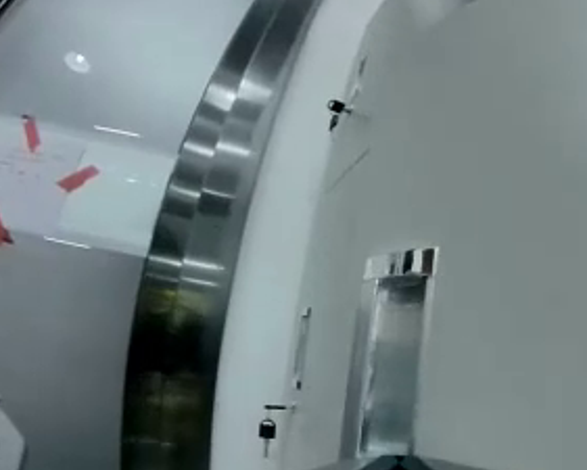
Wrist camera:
Query: Pixel x=306, y=97 or pixel x=554, y=161: which one is farther away from the camera?
Result: pixel x=306, y=97
Query: From this vantage point, how far off is pixel x=479, y=74, in centimetres? Digits only.
Result: 19.1
Query: How far is pixel x=581, y=57 from me, looking through this camera, in centimetres? Digits only.
Result: 10.7
Query: Tell me the distance from the viewpoint to pixel x=489, y=101. [centimetres] Digits only.
Result: 17.1
Query: Has pixel x=297, y=197 got more than 40 centimeters of space between it and the camera? Write 1 for yes and 0 for no.
Result: 1
